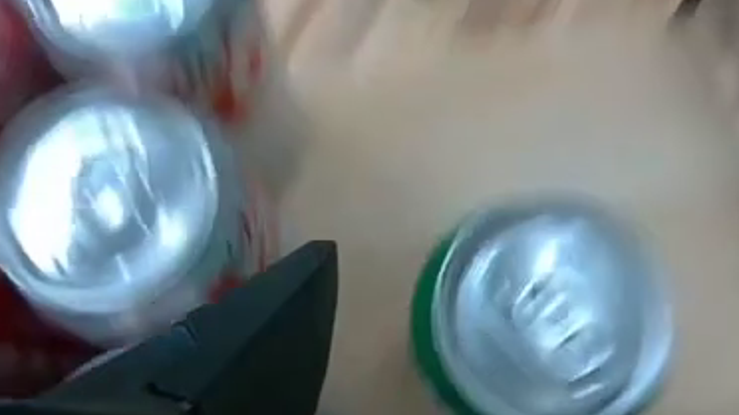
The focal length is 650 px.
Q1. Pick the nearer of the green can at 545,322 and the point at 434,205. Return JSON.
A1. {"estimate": "green can at 545,322"}

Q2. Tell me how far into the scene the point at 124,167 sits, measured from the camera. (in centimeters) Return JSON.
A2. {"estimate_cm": 16.5}

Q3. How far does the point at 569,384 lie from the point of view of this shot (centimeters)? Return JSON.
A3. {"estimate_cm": 14.3}

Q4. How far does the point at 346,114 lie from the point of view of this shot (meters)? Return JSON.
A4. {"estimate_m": 0.300}

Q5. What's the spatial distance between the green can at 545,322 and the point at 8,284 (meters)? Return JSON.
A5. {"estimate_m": 0.134}

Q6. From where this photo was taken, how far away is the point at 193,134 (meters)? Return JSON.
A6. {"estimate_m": 0.169}

